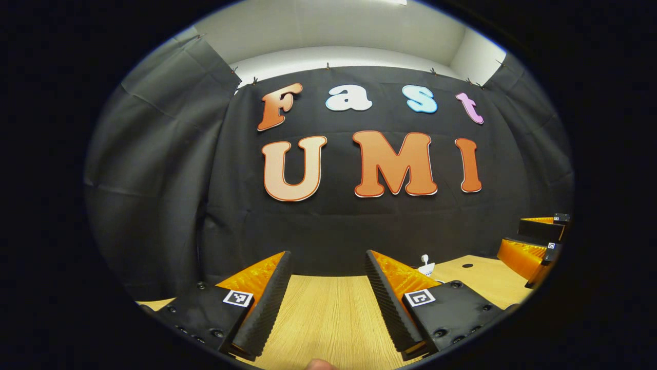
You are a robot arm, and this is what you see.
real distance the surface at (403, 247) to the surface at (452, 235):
0.30 m
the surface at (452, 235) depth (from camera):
0.65 m
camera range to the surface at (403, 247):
0.69 m
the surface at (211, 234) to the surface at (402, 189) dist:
1.14 m
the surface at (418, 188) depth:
0.71 m
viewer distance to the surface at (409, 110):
0.77 m
